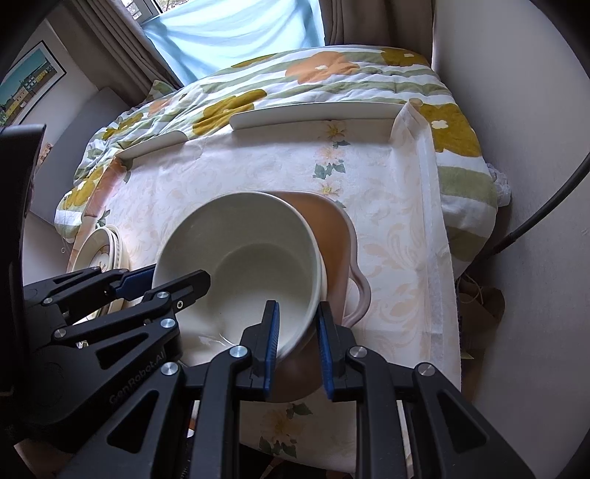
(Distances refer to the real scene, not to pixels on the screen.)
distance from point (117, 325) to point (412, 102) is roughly 11.6 inches
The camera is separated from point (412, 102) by 7.0 inches.
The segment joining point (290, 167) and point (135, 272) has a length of 8.0 inches.
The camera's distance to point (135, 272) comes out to 4.7 inches.
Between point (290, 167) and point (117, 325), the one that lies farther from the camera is point (290, 167).
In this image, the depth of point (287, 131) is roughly 11.0 inches.
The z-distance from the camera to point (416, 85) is 20.7 inches.
